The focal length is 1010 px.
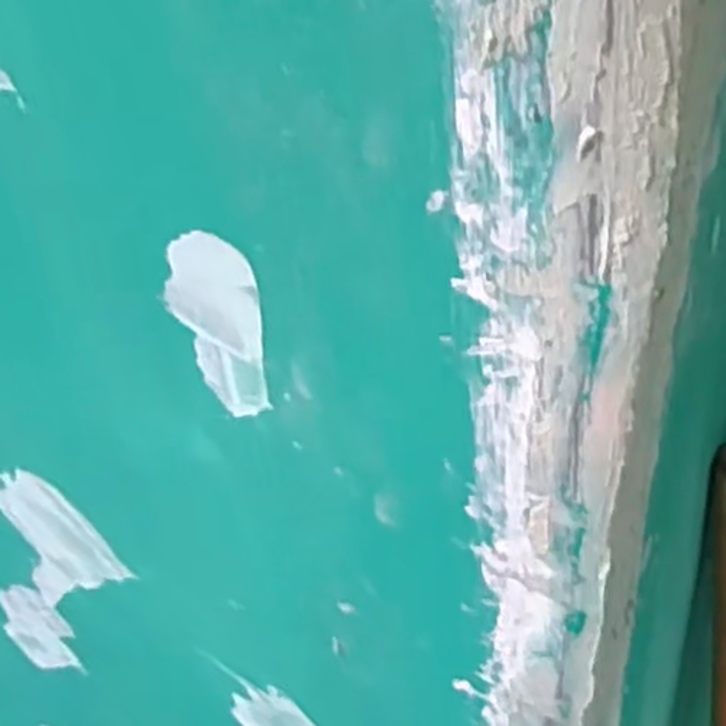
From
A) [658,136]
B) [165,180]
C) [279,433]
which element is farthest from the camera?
[279,433]

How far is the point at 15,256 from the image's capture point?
547mm

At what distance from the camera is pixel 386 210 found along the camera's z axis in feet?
1.27

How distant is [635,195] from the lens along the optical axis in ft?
1.09

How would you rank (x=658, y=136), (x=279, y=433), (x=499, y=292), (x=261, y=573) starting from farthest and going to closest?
(x=261, y=573)
(x=279, y=433)
(x=499, y=292)
(x=658, y=136)

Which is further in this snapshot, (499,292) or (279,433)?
(279,433)

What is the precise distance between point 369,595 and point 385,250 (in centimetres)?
22.9

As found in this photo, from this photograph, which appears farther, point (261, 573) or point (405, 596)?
point (261, 573)

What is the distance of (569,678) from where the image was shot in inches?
19.62

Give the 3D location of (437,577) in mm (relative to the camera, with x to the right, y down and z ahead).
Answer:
(38, 110, 507)

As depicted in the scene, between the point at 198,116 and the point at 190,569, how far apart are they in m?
0.34

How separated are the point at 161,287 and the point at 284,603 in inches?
8.75

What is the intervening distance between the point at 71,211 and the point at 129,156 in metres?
0.06

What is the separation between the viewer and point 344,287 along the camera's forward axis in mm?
424

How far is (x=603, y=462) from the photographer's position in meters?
0.40

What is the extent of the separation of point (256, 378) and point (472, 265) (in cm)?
15.3

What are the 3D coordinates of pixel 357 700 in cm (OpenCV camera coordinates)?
(-0.4, 22.3, 64.8)

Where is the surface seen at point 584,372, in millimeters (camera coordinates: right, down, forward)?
(84, 4, 379)

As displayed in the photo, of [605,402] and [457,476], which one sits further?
[457,476]

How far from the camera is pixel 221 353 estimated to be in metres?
0.50

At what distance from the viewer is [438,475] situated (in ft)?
1.51

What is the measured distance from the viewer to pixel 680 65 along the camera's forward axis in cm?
30.7

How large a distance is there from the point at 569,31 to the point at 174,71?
0.17 m
